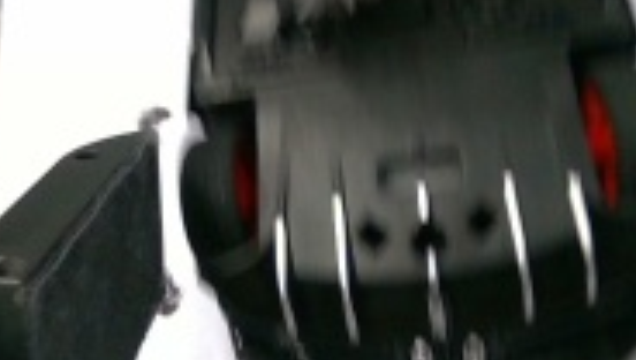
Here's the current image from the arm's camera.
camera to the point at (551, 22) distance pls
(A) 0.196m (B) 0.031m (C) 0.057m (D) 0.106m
(D)
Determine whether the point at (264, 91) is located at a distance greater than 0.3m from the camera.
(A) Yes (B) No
(B)
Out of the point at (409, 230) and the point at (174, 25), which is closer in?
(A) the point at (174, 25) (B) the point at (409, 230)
(B)
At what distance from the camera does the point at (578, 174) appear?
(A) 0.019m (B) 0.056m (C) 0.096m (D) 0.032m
(C)
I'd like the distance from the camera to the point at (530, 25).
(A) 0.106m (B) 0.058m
(A)
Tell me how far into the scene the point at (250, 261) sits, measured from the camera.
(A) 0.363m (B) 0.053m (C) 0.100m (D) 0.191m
(C)
